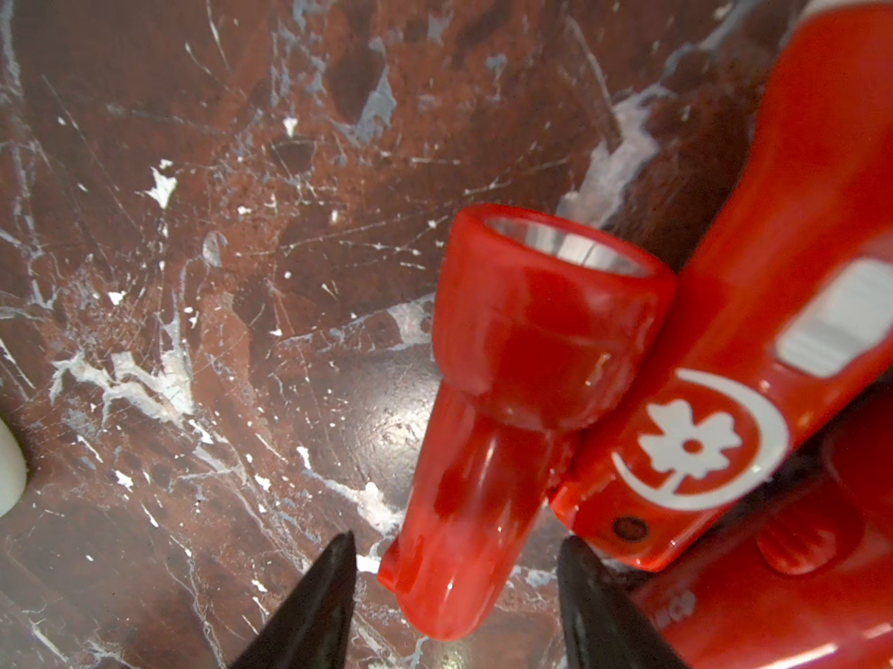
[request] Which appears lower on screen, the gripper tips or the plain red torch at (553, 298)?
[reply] The gripper tips.
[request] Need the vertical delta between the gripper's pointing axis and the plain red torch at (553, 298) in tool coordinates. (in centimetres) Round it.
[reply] 6 cm up.
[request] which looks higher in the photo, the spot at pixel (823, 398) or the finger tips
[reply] The spot at pixel (823, 398).
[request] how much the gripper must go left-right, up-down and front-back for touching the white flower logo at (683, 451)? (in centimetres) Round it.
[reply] 5 cm to the right, 3 cm up, 0 cm back.
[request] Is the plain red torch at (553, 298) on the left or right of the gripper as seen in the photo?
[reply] Right.
